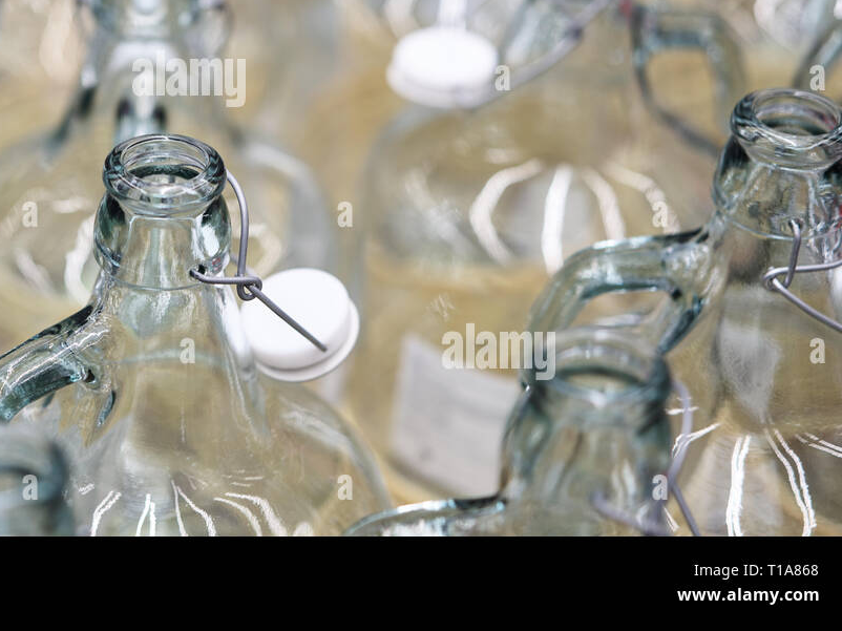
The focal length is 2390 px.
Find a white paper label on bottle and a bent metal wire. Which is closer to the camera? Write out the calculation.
White paper label on bottle: at (448, 421), depth ≈ 71.0 cm
Bent metal wire: at (244, 272), depth ≈ 56.5 cm
Compare the depths: 56.5 < 71.0
Closer to the camera: bent metal wire
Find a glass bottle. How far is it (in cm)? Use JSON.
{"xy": [516, 185], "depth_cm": 71.9}
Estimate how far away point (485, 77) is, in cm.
70.1
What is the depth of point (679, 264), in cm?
58.1
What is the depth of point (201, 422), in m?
0.569
